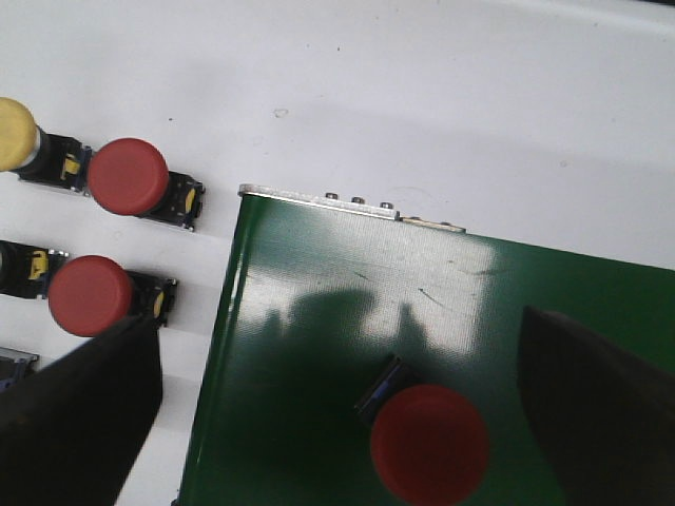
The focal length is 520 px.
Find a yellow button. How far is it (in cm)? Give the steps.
Location: (17, 123)
Edge pixels: (18, 102), (18, 166)
Apparent size = 166 - 102 = 64 px
Actual size ≈ 3.1 cm
Distance = focal length × actual size / apparent size = 520 × 3.1 / 64 = 25.2 cm
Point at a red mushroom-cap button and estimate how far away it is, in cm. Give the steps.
Location: (90, 294)
Edge pixels: (55, 318), (123, 270)
Apparent size = √((123 - 55)² + (318 - 270)²) = 83 px
Actual size ≈ 3.7 cm
Distance = focal length × actual size / apparent size = 520 × 3.7 / 83 = 23.2 cm
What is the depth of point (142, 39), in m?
0.34
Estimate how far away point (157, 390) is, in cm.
9.9
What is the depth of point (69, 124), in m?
0.33
